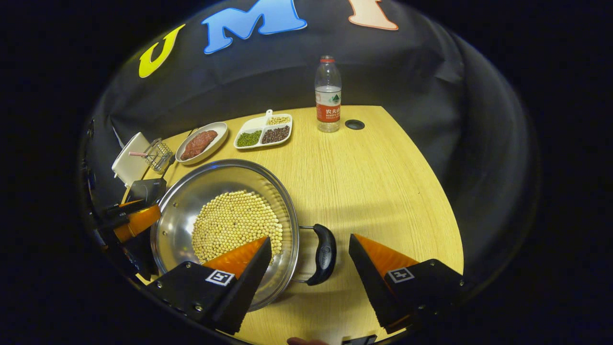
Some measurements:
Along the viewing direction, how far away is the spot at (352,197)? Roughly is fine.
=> 259 mm or so.
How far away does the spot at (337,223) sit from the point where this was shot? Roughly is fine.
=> It's 229 mm away.
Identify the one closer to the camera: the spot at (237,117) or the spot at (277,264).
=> I'd say the spot at (277,264).
